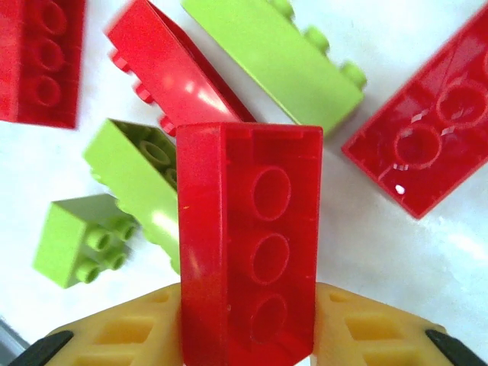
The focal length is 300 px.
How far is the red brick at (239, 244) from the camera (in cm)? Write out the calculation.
True size ≈ 3.4 cm
Opposite edges: (180, 244), (316, 244)
Size in pixels = 316 − 180 = 136 px
Distance from the camera = focal length × true size / size in pixels = 300 × 3.4 / 136 = 7.5 cm
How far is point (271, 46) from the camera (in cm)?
8.9
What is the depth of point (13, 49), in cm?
11.9
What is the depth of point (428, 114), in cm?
8.9
